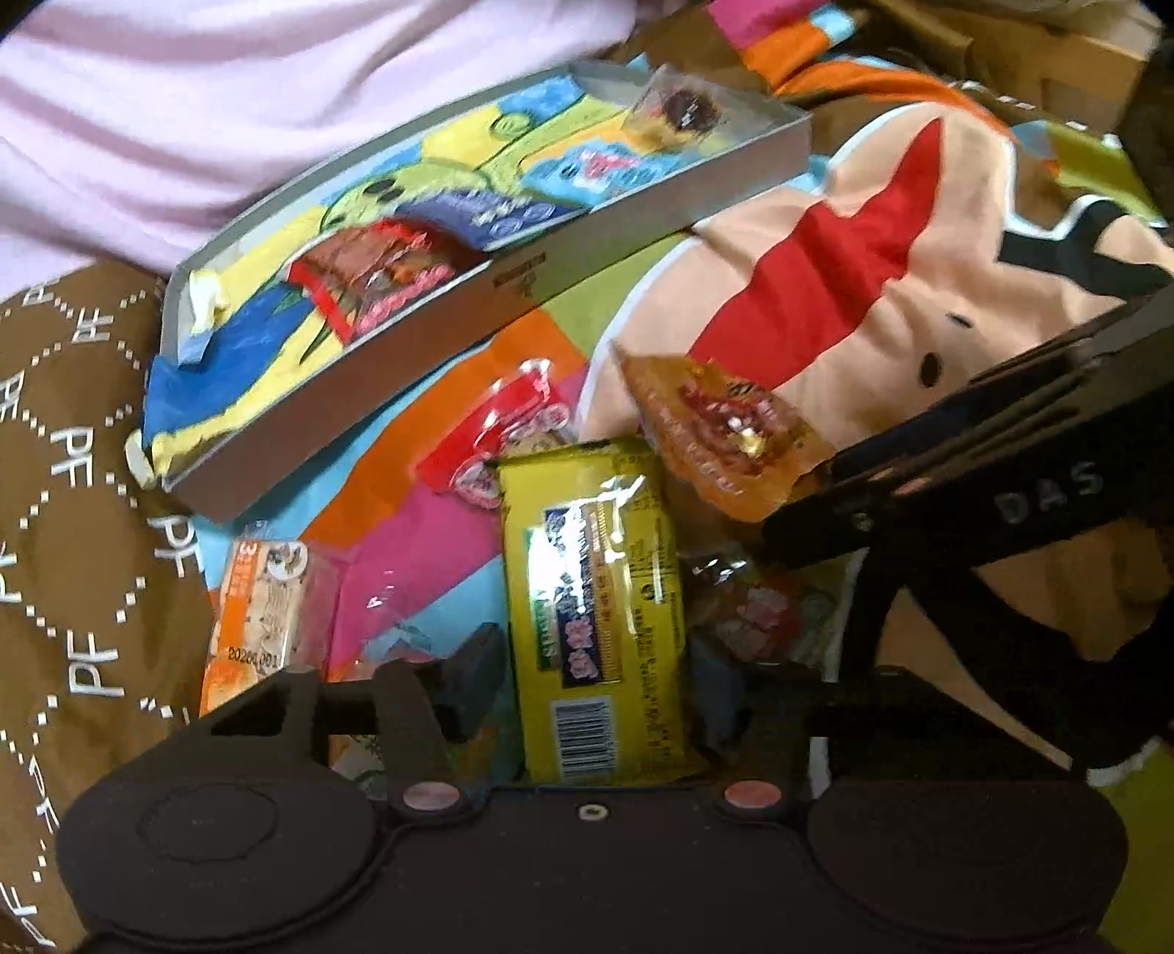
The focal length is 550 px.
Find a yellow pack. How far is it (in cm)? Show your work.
Pixel: (599, 624)
Endpoints: (511, 624), (683, 608)
Apparent span = sqrt((683 - 511)**2 + (624 - 608)**2) = 173 px
Actual span ~ 4.8 cm
Distance from the camera = focal length * actual span / apparent span = 550 * 4.8 / 173 = 15.3 cm
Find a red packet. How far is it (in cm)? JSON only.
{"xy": [756, 610], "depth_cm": 17.2}
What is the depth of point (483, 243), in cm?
18.5
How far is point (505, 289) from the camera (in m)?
0.20
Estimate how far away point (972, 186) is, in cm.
18.8
